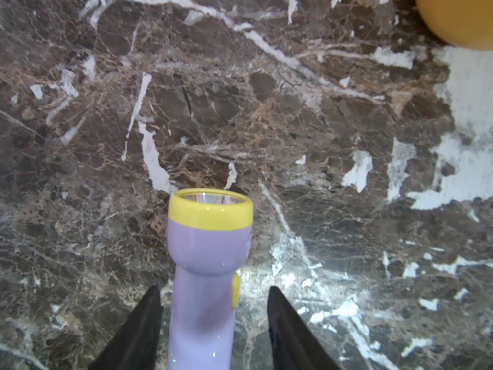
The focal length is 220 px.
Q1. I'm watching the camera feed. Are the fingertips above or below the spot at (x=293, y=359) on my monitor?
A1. Above.

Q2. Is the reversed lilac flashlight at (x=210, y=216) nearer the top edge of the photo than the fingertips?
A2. Yes.

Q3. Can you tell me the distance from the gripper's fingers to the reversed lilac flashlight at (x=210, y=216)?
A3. 0.032 meters.

